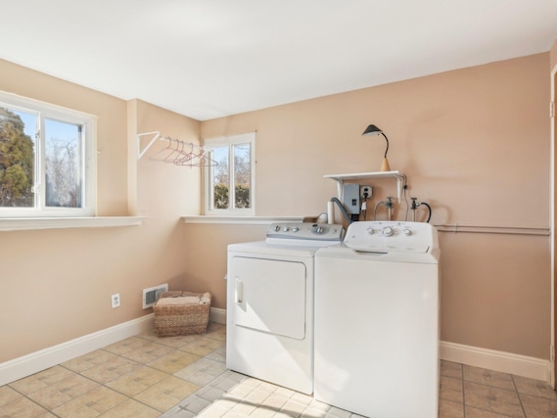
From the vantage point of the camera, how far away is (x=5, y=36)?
1.90 m

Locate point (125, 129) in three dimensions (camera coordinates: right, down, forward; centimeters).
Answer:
(-146, -76, 296)

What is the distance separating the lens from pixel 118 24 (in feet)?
5.83

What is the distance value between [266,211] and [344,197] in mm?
870

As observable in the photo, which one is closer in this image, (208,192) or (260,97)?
(260,97)

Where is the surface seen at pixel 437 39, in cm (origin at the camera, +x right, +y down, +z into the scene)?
(100, -107, 186)

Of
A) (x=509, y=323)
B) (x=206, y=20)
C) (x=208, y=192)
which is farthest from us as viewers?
(x=208, y=192)

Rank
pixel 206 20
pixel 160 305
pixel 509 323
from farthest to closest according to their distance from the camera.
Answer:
1. pixel 160 305
2. pixel 509 323
3. pixel 206 20

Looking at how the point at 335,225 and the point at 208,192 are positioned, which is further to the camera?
the point at 208,192

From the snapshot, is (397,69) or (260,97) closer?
(397,69)

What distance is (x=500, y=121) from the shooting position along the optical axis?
82.1 inches

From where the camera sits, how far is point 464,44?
1904 millimetres

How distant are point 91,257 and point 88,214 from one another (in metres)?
0.38

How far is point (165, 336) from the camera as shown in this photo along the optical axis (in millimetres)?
2823

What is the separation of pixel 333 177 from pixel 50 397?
95.3 inches

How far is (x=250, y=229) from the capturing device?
3.09m

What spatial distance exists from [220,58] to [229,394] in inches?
88.9

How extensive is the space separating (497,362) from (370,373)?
116cm

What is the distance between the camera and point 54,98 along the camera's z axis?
244 cm

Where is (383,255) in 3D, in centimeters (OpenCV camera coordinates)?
(59, 26, 166)

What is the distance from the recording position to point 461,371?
2.13 meters

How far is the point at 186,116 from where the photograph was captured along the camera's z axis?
11.3ft

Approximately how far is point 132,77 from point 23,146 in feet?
3.05
